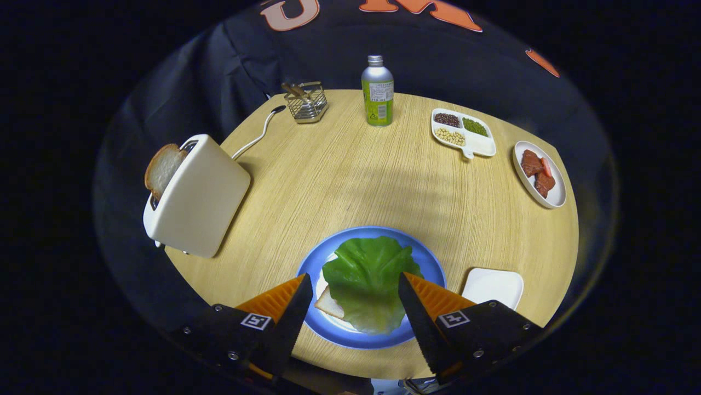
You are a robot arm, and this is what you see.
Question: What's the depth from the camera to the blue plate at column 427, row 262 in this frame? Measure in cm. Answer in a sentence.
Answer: The blue plate at column 427, row 262 lies at roughly 20.9 cm from the camera.

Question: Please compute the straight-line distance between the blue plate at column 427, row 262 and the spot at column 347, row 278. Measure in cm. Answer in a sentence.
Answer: The straight-line distance between the blue plate at column 427, row 262 and the spot at column 347, row 278 is 10.5 cm.

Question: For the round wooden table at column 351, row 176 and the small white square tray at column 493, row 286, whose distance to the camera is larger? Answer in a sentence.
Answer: Depth comparison of the round wooden table at column 351, row 176 and the small white square tray at column 493, row 286: the farther is the round wooden table.

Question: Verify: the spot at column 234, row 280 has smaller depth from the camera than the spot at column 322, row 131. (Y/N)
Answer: Y

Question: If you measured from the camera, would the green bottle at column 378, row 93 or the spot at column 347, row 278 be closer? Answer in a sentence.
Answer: Of the green bottle at column 378, row 93 and the spot at column 347, row 278, nearest the camera position is the spot at column 347, row 278.

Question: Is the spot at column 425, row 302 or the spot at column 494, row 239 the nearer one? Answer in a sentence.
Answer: Of the spot at column 425, row 302 and the spot at column 494, row 239, the camera is closer to the spot at column 425, row 302.

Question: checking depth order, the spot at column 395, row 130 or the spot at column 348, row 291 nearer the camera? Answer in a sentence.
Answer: Weighing the spot at column 395, row 130 against the spot at column 348, row 291 for camera distance, the nearer is the spot at column 348, row 291.

